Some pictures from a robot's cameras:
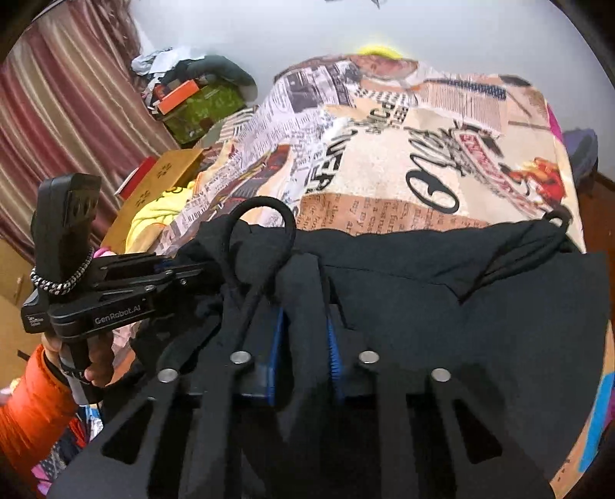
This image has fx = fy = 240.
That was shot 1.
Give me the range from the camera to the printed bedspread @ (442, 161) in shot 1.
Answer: Roughly 21.2 centimetres from the viewpoint.
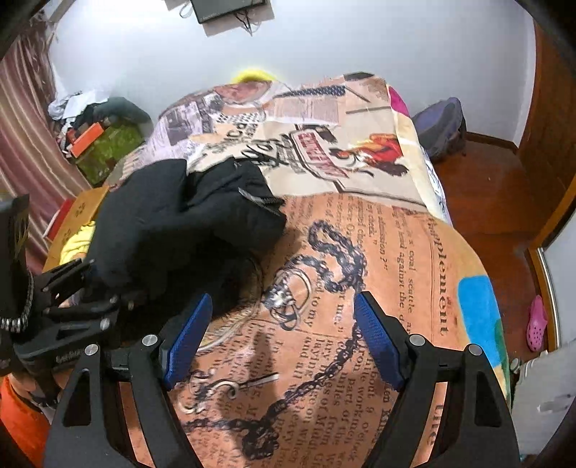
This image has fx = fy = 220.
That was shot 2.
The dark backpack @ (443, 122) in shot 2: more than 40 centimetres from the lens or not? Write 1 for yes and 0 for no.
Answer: 1
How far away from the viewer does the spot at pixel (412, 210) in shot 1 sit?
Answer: 19.2 centimetres from the camera.
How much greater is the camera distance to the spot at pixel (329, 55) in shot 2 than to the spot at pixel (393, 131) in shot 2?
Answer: Approximately 48.3 centimetres.
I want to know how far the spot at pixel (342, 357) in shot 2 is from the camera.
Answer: The depth is 14.3 centimetres.
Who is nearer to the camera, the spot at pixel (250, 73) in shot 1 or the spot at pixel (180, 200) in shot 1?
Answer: Going with the spot at pixel (180, 200) in shot 1.
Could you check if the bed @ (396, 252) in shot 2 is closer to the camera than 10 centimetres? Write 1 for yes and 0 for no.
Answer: 0
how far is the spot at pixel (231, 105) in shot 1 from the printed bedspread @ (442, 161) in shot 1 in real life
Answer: 164.7 centimetres
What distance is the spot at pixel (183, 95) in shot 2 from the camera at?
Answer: Maybe 120.1 centimetres.
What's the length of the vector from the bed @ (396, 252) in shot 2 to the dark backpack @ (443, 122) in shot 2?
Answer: roughly 121.1 centimetres
